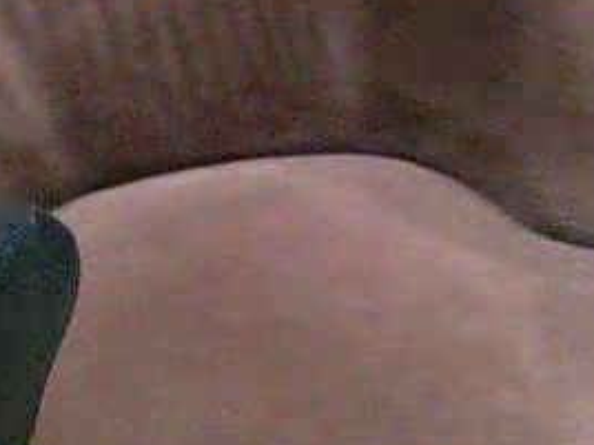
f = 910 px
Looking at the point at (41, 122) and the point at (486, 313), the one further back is the point at (41, 122).
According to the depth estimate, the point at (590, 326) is 28 inches from the camera.
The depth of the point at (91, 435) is 26 inches.
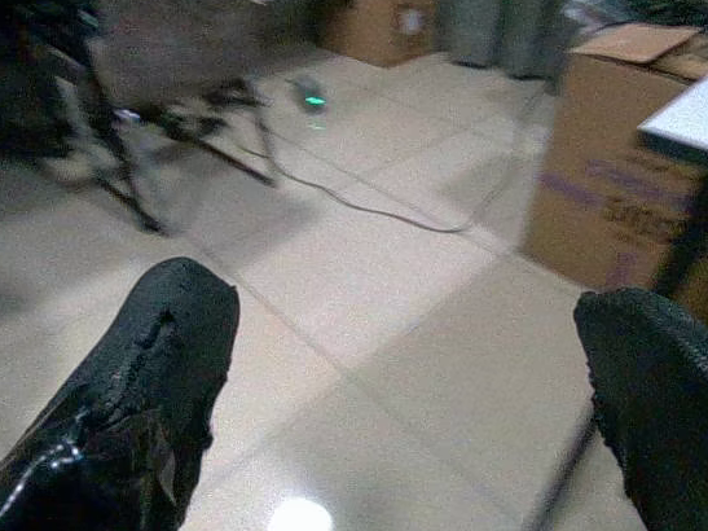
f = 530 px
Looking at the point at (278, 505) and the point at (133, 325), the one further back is the point at (278, 505).
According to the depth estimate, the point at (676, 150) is 15 inches from the camera.
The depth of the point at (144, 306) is 3 inches.
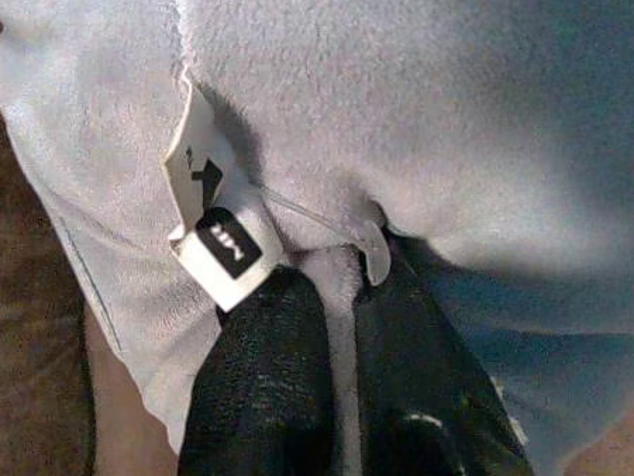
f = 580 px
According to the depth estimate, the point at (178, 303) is 5 inches from the camera.
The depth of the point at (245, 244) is 3 inches.
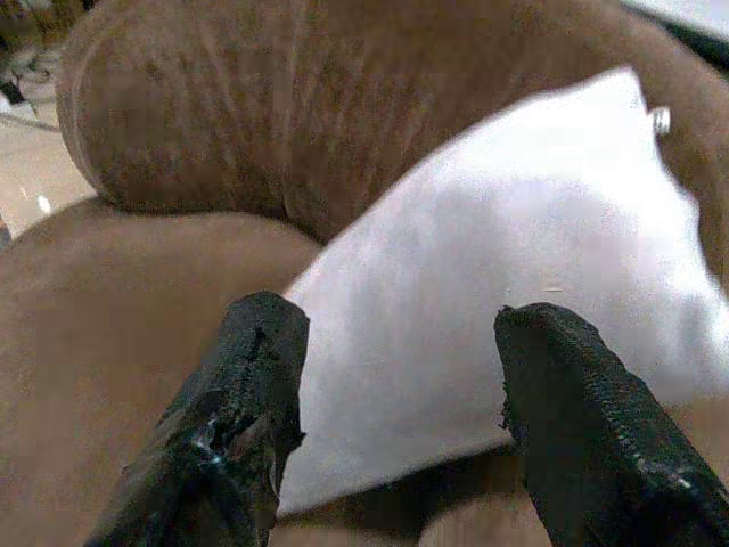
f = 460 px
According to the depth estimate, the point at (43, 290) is 21 inches from the camera.
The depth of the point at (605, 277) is 7 inches.
